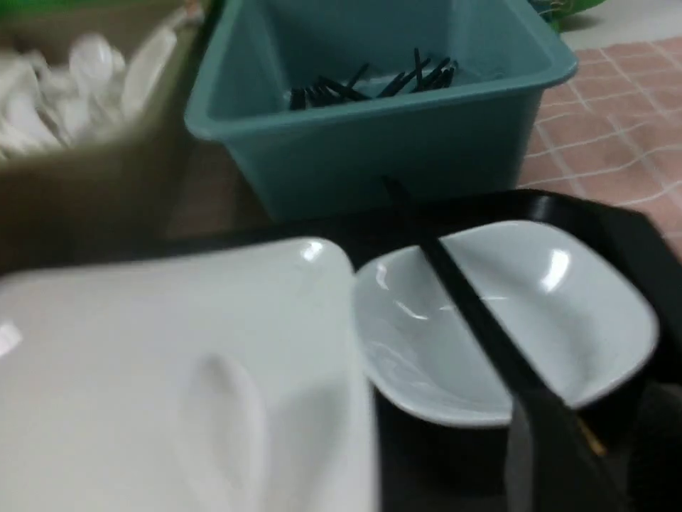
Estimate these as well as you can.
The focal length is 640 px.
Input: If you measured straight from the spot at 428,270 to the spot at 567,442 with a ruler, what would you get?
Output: I get 0.274 metres.
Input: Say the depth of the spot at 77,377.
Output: The camera is 0.380 metres from the spot at 77,377.
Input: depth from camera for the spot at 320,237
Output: The spot at 320,237 sits about 0.439 metres away.
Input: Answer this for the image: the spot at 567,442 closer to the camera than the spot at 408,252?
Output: Yes
